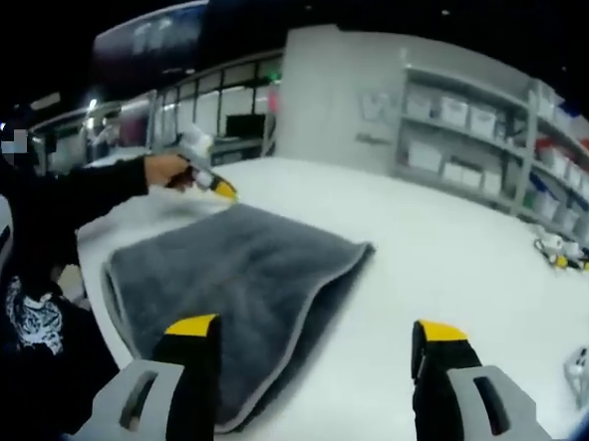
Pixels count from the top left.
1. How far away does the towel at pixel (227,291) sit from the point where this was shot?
Around 9.4 in.
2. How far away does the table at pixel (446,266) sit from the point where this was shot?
Around 12.5 in.
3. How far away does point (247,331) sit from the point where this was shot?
Around 7.4 in.
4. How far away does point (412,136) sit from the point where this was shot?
Around 86.2 in.
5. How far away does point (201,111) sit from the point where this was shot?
Around 171.3 in.
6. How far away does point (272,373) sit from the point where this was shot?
Around 5.7 in.
